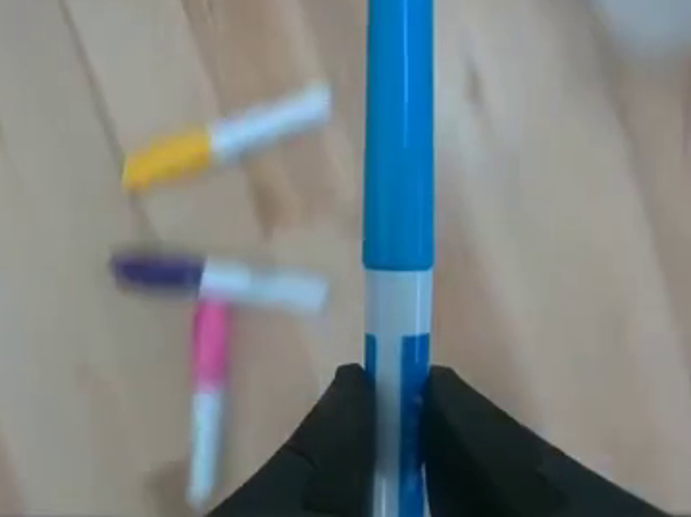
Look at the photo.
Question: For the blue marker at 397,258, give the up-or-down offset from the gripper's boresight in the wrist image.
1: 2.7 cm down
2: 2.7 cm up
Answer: 2

